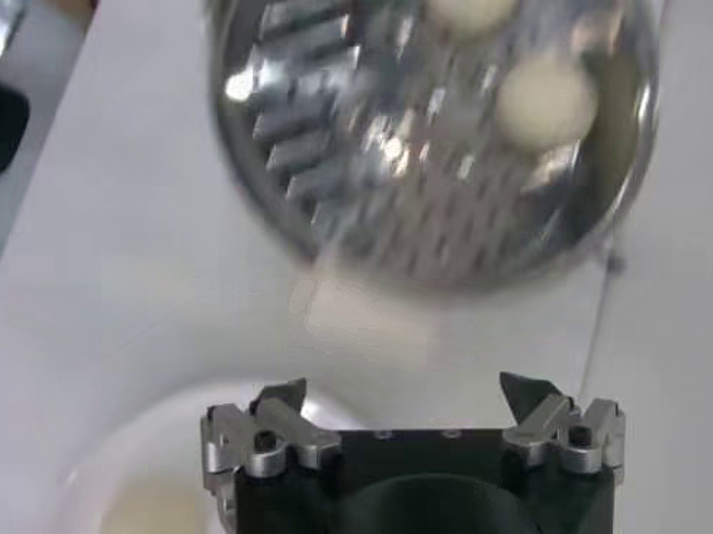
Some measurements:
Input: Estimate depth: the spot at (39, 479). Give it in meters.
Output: The depth is 0.406 meters.
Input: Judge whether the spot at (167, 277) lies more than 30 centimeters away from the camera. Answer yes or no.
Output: yes
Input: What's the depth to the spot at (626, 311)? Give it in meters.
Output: 0.517 meters.
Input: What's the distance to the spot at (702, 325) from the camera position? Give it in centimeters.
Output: 52.6 centimeters.
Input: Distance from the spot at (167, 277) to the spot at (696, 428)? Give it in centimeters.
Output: I get 58.3 centimeters.
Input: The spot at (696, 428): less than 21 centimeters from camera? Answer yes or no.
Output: no
